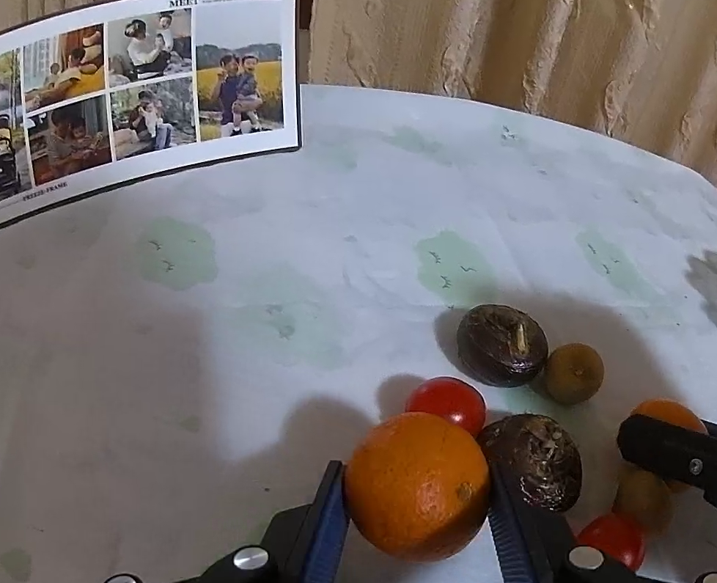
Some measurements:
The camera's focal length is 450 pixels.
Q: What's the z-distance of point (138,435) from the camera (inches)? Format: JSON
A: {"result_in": 5.9}
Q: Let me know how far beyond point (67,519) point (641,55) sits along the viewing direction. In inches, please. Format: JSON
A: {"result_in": 17.1}
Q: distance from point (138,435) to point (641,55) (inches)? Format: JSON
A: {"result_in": 31.4}
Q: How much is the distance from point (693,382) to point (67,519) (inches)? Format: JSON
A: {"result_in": 11.9}
